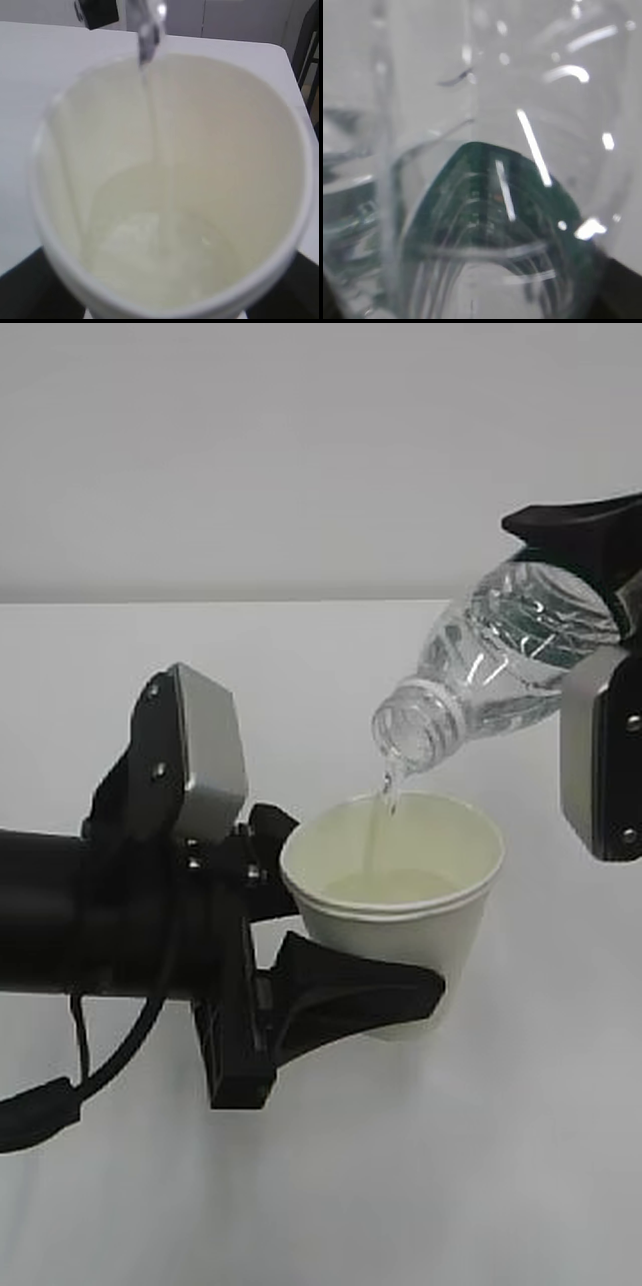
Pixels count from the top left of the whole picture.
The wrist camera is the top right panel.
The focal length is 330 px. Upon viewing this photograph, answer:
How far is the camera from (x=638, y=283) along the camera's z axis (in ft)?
0.241

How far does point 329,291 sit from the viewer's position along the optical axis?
0.067 metres

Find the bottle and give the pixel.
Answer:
(451,166)

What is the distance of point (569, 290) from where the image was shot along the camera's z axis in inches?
3.29

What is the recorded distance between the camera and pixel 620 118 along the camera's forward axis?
21.7 centimetres

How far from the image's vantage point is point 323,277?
0.073 metres

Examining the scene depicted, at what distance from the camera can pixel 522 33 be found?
223mm

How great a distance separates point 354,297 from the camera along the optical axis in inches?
2.83
